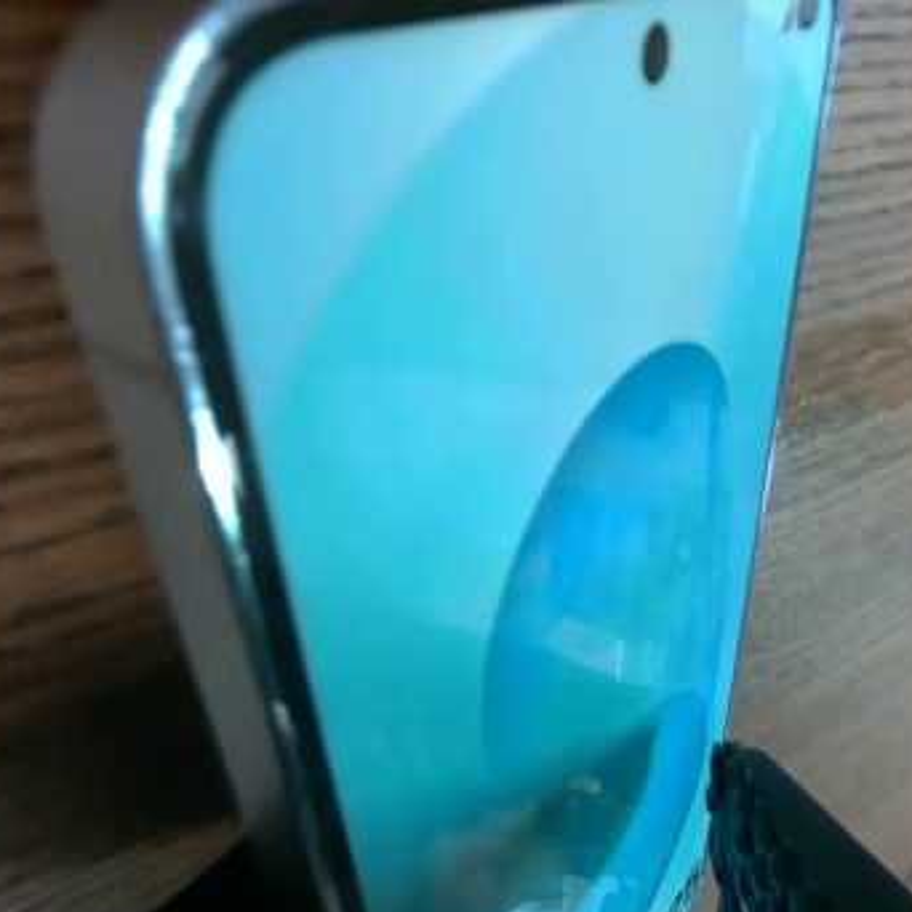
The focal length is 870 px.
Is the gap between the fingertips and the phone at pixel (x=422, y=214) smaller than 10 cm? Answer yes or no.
Yes.
